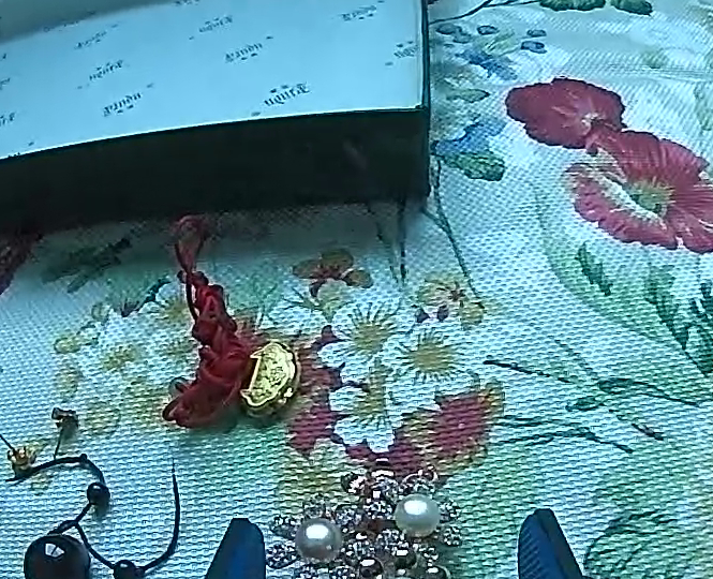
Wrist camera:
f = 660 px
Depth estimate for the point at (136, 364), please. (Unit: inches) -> 7.1 in.
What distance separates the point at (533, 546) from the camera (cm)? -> 10.0 cm.
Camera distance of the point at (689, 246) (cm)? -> Estimated at 18.6 cm.
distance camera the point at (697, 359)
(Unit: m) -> I'd estimate 0.159 m.
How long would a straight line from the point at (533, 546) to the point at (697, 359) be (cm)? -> Roughly 8.9 cm.
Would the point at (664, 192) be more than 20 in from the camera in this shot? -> No
